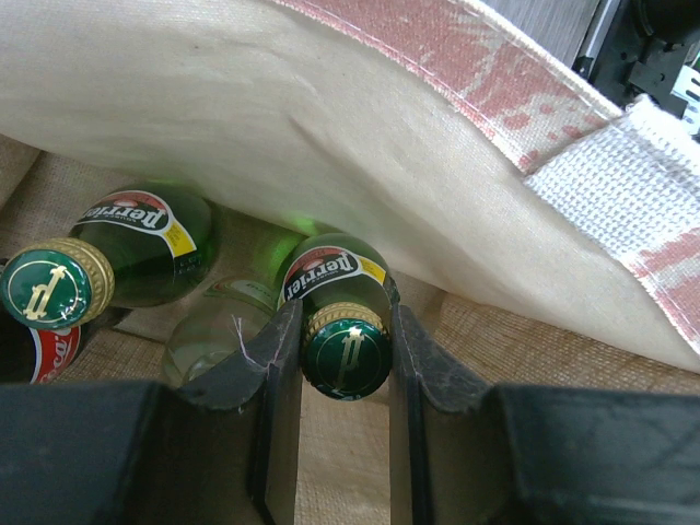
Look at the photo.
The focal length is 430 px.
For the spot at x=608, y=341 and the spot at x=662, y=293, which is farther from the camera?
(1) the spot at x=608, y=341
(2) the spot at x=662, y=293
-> (1) the spot at x=608, y=341
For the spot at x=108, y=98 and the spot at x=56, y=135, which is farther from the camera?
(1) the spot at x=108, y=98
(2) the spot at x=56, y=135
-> (2) the spot at x=56, y=135
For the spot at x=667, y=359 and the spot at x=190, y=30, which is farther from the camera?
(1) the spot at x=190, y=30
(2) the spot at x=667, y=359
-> (2) the spot at x=667, y=359
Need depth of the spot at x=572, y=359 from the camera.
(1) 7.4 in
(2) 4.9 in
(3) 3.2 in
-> (1) 7.4 in
